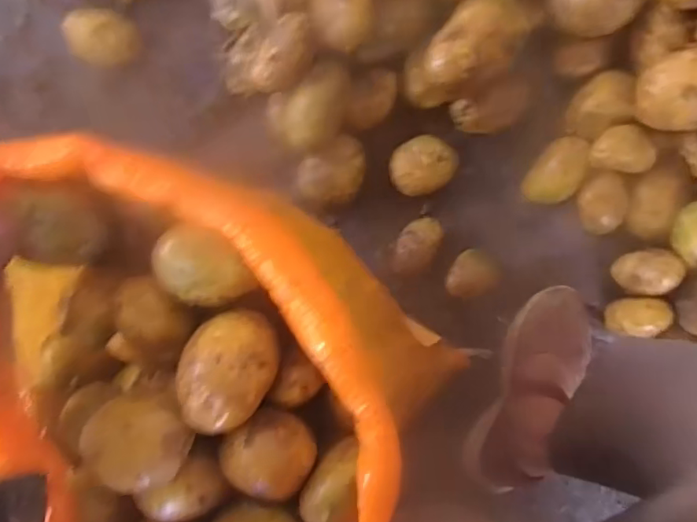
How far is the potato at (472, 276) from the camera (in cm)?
66.9
